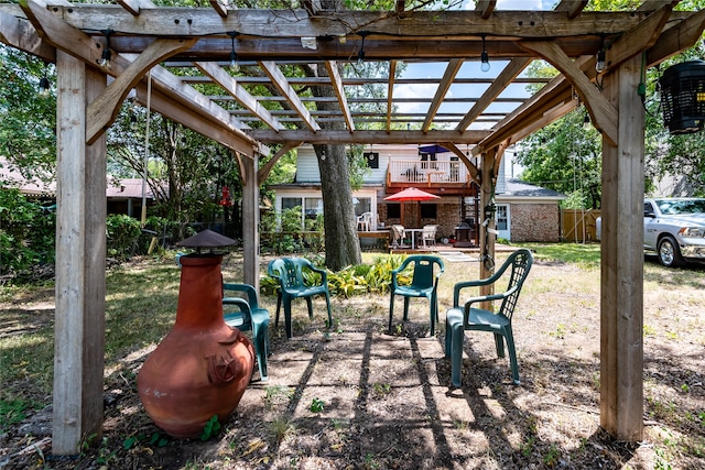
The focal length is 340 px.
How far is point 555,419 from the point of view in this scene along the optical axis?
7.56 feet

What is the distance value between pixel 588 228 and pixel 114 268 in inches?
716

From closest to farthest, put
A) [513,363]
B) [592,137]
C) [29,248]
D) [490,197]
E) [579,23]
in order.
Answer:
[579,23]
[513,363]
[490,197]
[29,248]
[592,137]

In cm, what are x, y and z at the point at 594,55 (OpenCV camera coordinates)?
(156, -116, 220)

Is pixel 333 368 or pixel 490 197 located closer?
pixel 333 368

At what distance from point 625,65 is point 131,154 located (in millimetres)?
13965

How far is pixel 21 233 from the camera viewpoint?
6.40 metres

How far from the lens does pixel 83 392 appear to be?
6.46ft

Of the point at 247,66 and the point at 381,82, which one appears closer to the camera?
the point at 381,82

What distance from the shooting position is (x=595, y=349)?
11.7 feet

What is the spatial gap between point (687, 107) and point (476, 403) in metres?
2.33

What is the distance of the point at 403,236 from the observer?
38.9 feet

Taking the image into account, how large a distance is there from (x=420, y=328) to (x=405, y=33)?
131 inches

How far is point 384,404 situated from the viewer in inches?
99.3

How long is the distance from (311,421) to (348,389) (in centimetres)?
52

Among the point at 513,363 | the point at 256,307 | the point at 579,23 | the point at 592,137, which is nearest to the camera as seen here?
the point at 579,23

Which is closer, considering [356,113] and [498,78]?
[498,78]

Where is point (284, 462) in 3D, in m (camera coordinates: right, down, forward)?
(-0.38, 1.28, 1.91)

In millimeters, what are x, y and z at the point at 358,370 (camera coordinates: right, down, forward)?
(55, 1234, 3113)

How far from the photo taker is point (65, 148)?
1963mm

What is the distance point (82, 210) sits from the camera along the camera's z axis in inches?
77.8

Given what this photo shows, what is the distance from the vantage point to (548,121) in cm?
353

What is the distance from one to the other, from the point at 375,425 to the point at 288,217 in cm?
1103
